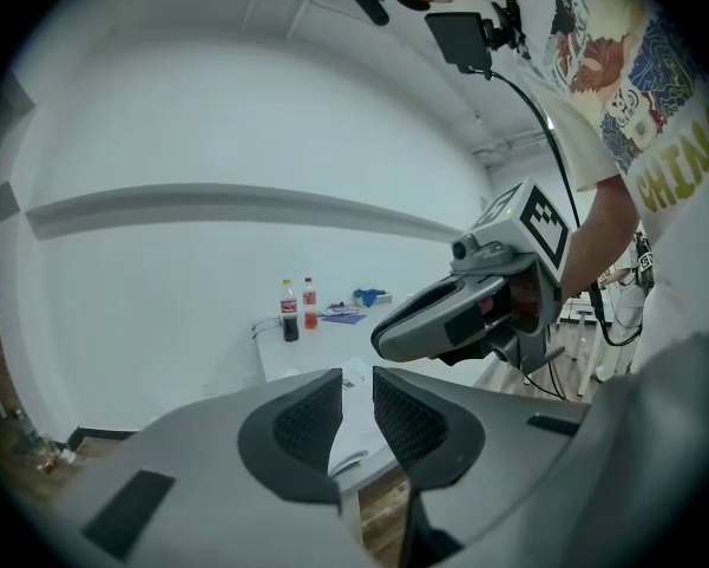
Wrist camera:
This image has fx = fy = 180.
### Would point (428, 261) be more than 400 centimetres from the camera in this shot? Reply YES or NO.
NO

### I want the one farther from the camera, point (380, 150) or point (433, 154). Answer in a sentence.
Point (433, 154) is the farther one.

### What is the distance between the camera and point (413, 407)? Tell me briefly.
About 7 centimetres.

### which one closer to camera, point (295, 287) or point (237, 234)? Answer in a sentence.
The closer one is point (237, 234).

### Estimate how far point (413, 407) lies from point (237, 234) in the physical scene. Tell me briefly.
Best guess: 112 centimetres.

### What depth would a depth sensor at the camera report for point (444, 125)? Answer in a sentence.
The camera is 182 centimetres from point (444, 125).

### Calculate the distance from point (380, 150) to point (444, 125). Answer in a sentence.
I'd say 163 centimetres.

